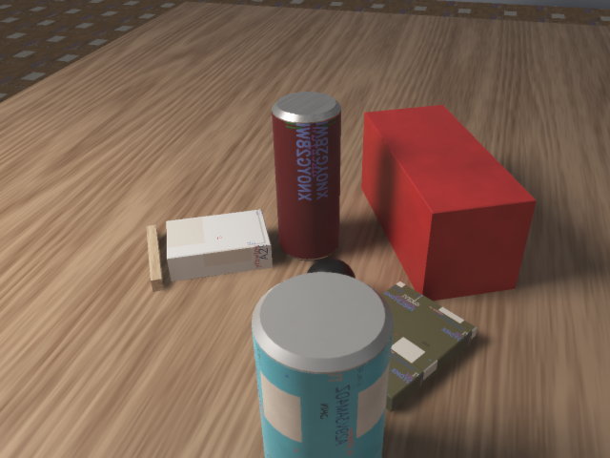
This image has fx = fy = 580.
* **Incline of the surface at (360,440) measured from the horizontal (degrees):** 90 deg
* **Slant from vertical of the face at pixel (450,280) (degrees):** 0 deg
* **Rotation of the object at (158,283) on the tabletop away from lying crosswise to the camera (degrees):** 75 deg
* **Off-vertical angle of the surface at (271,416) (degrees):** 0 deg
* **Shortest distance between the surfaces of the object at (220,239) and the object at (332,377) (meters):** 0.157 m
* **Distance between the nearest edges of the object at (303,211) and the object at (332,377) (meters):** 0.158 m
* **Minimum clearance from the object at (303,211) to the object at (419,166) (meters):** 0.044 m
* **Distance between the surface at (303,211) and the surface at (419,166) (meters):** 0.098 m
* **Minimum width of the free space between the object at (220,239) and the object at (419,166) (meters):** 0.107 m
